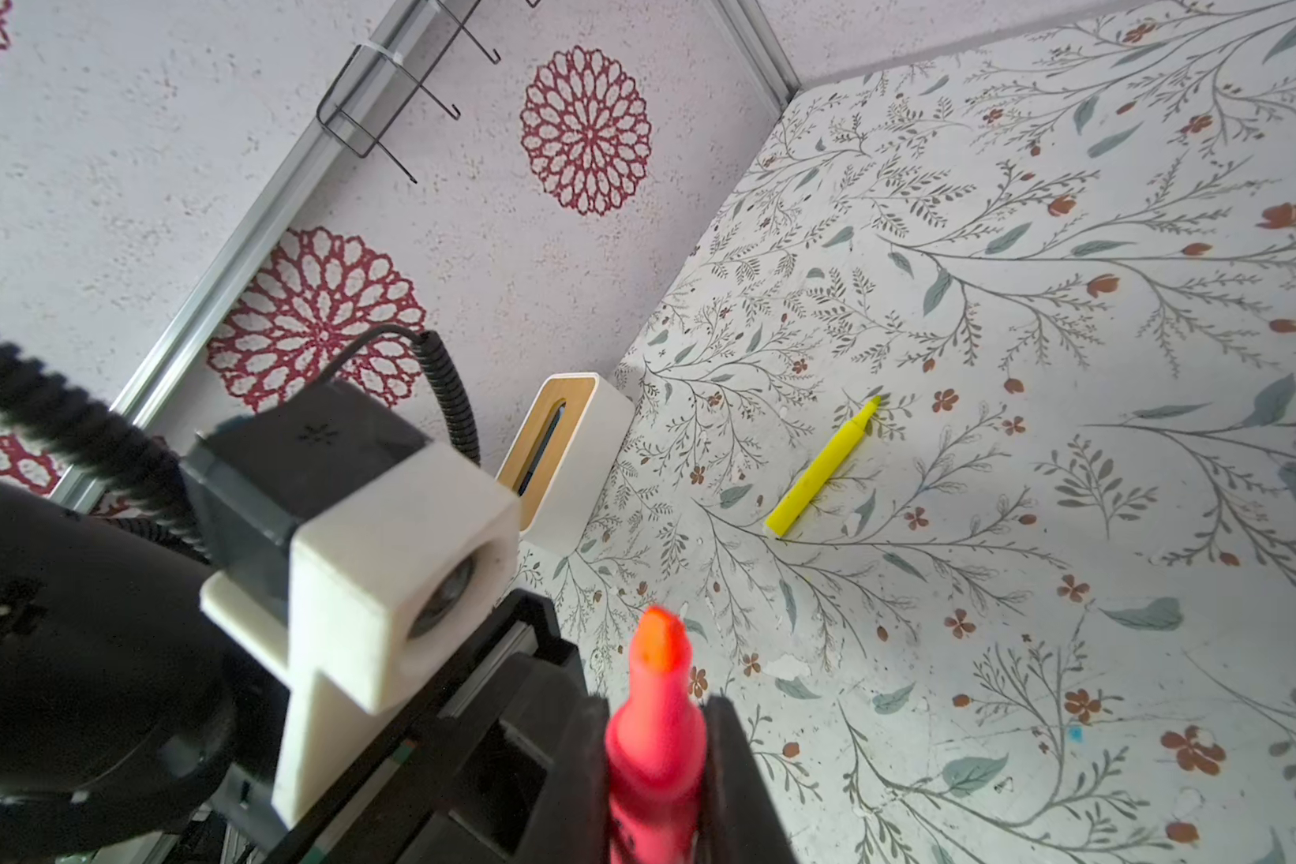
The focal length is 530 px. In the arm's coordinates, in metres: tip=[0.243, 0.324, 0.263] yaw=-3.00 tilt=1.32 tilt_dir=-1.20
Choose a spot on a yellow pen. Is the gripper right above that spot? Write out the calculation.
Yellow pen: pixel (848, 436)
Where the gripper would land: (1028, 862)
Gap right in the image ≈ -0.010 m
Gap up in the image ≈ 0.227 m
Image right, in the arm's axes = (cos(yaw), sin(yaw)) = (cos(-3.00), sin(-3.00)) = (-0.990, -0.141)
Image up, in the arm's axes = (-sin(yaw), cos(yaw)) = (0.141, -0.990)
Move = gap right × image right + gap up × image up = -0.010 × (-0.990, -0.141) + 0.227 × (0.141, -0.990) = (0.042, -0.223) m
New position = tip + move = (0.243, 0.324) + (0.042, -0.223) = (0.285, 0.101) m
Length of the move = √(0.042² + (-0.223)²) = 0.227 m
Lined up (within 0.02 m)? 0.227 ≥ 0.02, so no
